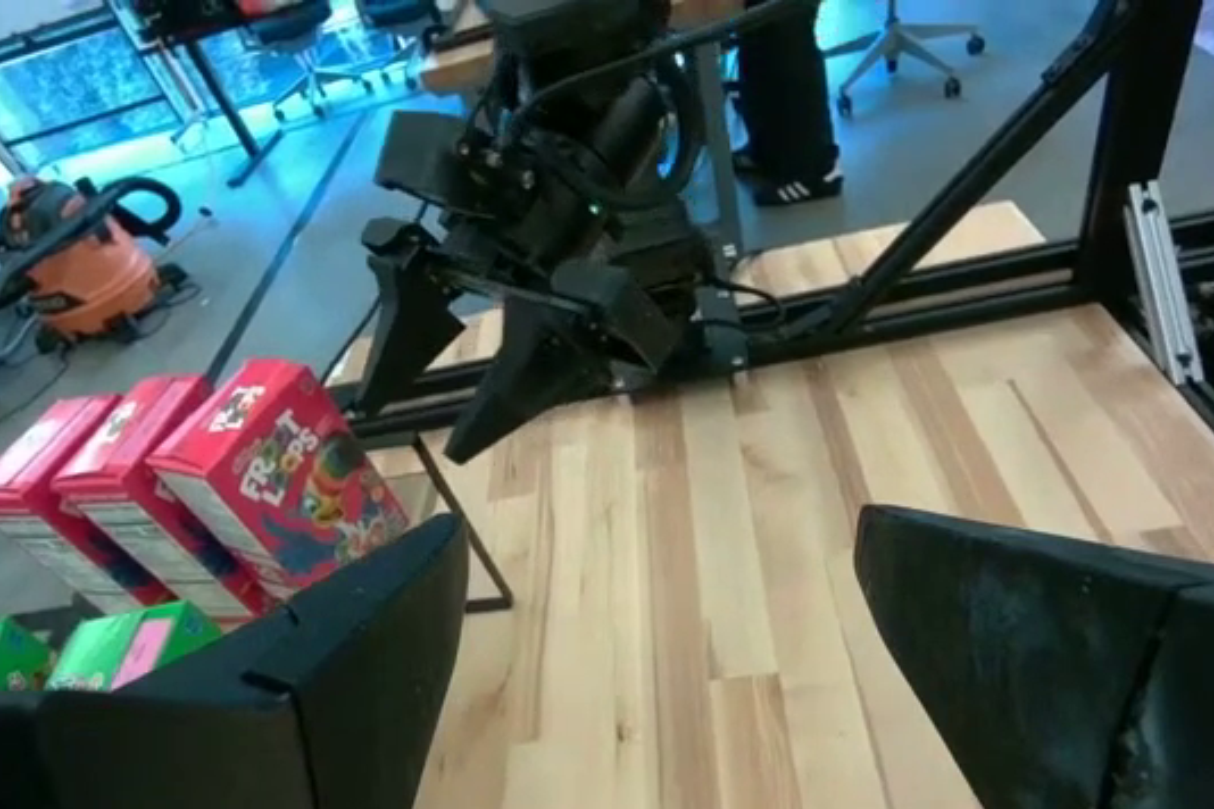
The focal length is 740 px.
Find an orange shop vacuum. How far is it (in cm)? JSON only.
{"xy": [76, 269], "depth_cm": 297.6}
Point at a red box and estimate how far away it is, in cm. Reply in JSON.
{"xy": [107, 480], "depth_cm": 32.1}
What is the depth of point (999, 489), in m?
0.523
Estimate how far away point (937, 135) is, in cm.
264.8
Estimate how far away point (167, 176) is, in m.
4.305
